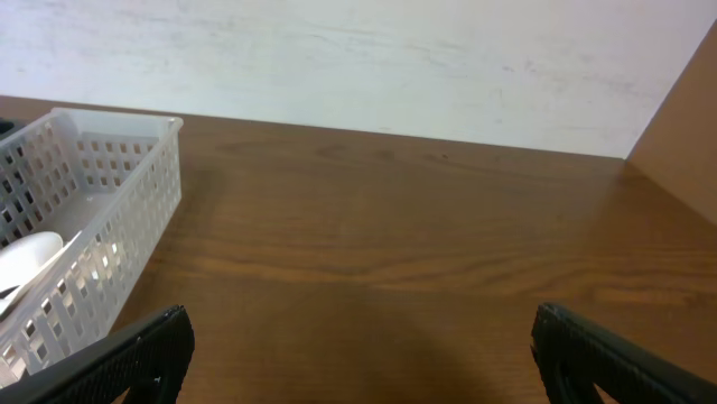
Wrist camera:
Q: Tell which is farther away: the spot at (697, 287) or the spot at (627, 379).
A: the spot at (697, 287)
Q: Find the real distance, not the image one, between the spot at (627, 379) and the spot at (84, 45). A rough figure will do.
A: roughly 70 cm
Q: How far does the camera sit from the spot at (588, 260)? A rough figure will do.
A: roughly 40 cm
Q: Estimate the depth separation of the spot at (481, 340) relative to the spot at (320, 384). A rough figure will do.
A: roughly 5 cm
